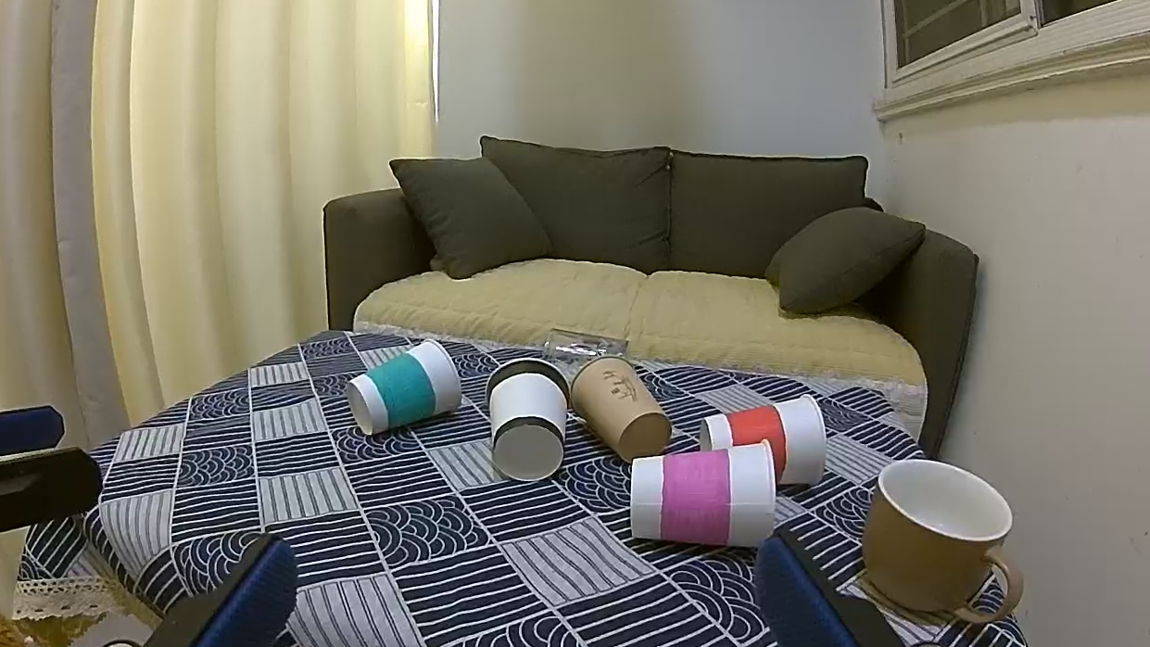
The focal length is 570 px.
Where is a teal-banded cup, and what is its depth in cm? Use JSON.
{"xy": [417, 385], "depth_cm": 52.2}
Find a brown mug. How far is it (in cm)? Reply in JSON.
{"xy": [927, 552], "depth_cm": 25.6}
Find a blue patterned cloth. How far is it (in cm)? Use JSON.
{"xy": [473, 619], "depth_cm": 30.2}
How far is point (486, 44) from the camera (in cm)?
158.2
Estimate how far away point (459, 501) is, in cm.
42.6
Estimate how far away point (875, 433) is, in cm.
51.7
